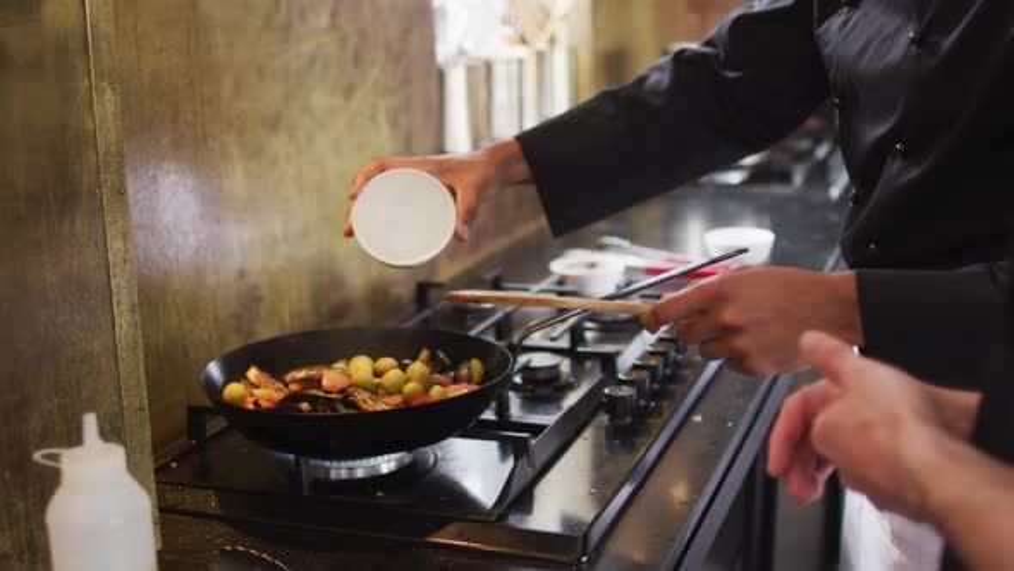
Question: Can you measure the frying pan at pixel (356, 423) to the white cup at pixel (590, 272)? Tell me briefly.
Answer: approx 2.4 ft

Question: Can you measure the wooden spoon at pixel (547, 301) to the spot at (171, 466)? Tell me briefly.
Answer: approx 1.3 ft

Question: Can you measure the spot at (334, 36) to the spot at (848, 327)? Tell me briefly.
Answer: approx 2.7 ft

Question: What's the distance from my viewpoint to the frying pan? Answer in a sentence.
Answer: It's about 4.9 ft away.

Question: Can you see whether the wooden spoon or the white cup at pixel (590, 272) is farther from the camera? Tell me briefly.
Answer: Looks like the white cup.

